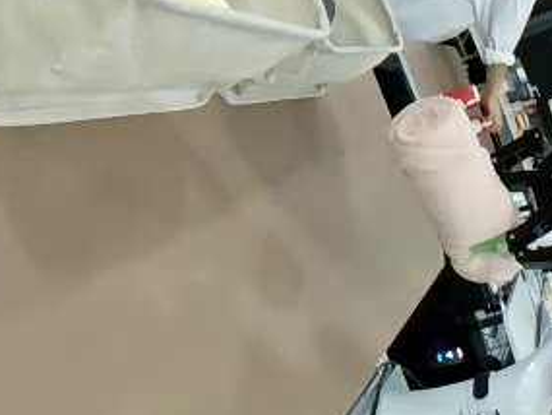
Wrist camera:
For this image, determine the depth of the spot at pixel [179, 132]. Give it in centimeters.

Maybe 57.2 cm.

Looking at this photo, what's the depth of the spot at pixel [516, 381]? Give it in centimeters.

98.8 cm or so.

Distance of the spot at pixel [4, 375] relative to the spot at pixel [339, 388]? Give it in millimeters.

390 mm or so.

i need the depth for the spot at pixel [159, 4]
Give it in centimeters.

That's 33.7 cm.

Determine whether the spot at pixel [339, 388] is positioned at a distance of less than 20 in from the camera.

no

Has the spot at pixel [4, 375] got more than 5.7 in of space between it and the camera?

yes

